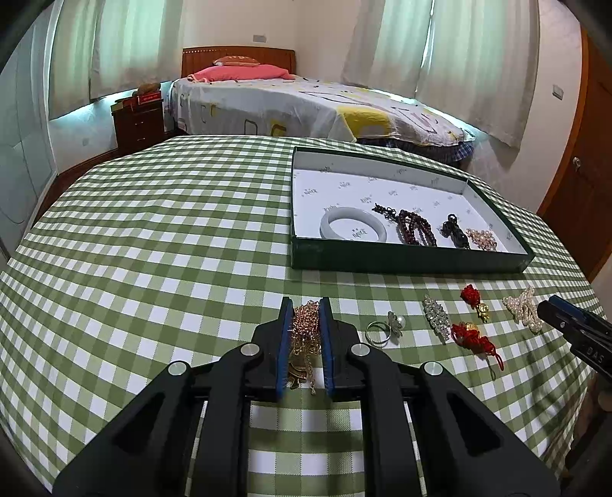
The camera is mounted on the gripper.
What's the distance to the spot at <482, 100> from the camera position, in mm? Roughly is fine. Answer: about 1037 millimeters
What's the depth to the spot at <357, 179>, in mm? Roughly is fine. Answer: about 340 millimeters
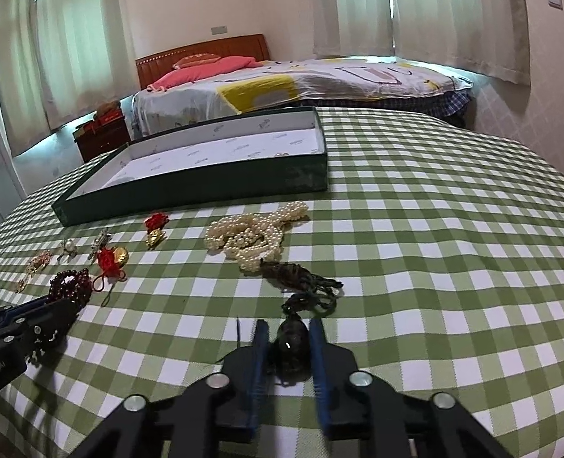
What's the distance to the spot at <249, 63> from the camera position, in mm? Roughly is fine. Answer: about 2090 millimeters
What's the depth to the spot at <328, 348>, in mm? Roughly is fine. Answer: about 85 millimeters
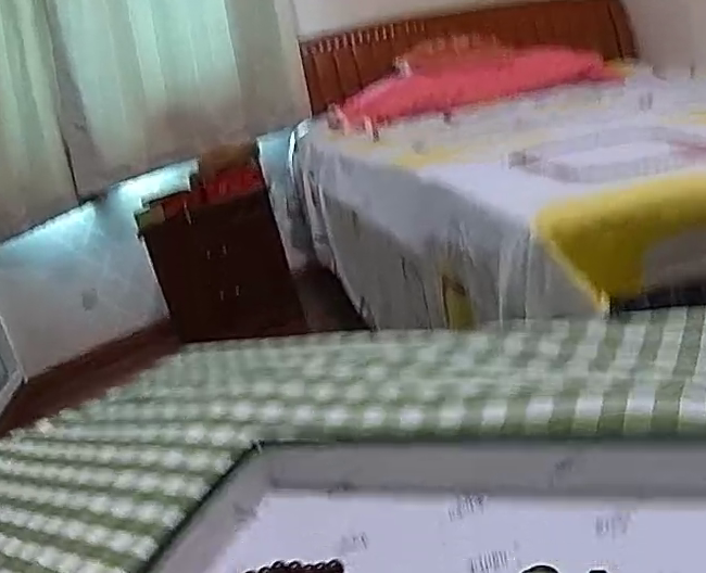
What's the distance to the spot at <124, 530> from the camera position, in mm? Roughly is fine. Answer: about 399 millimeters
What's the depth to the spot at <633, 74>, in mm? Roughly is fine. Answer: about 2211 millimeters
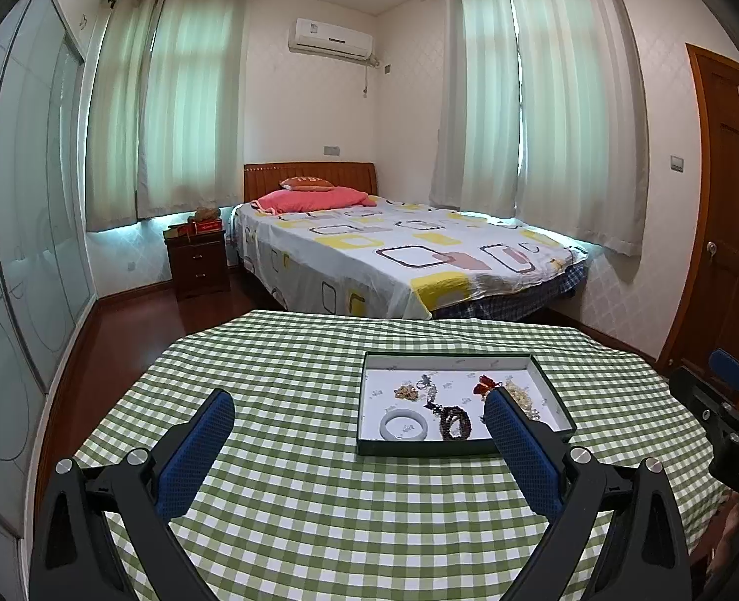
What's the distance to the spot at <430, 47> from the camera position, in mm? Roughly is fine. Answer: about 1989 millimeters
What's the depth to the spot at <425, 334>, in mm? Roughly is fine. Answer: about 705 millimeters
